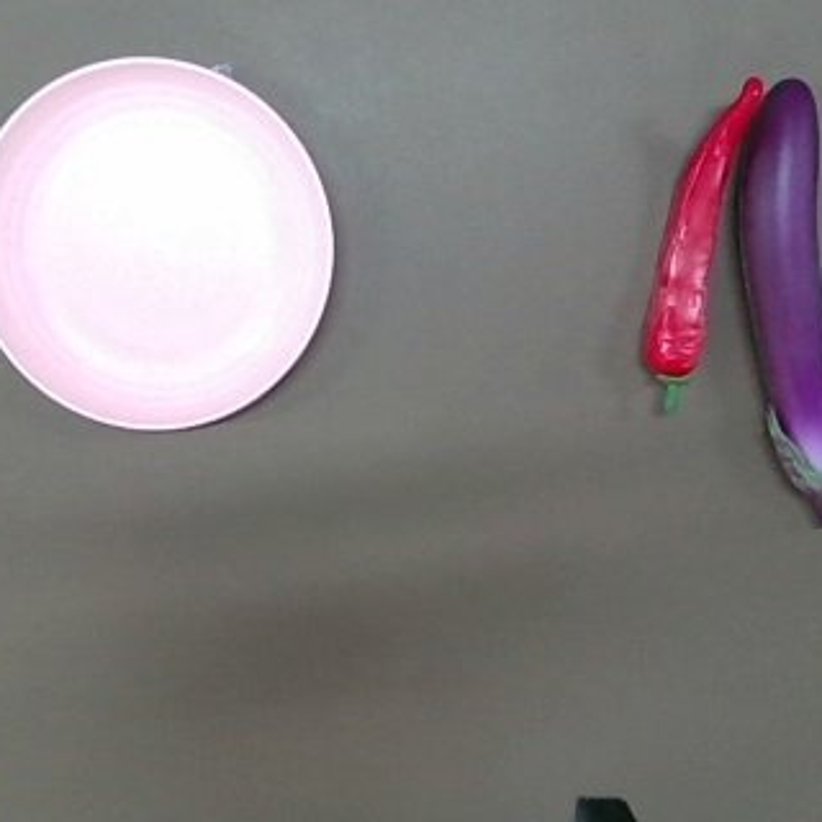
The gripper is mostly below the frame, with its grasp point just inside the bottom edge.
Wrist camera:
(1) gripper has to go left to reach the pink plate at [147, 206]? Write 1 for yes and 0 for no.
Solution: 1
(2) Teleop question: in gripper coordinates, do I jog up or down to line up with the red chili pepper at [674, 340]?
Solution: up
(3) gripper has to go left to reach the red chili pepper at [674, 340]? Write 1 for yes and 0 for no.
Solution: 0
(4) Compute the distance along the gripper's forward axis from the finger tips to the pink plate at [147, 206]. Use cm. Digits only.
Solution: 39.6
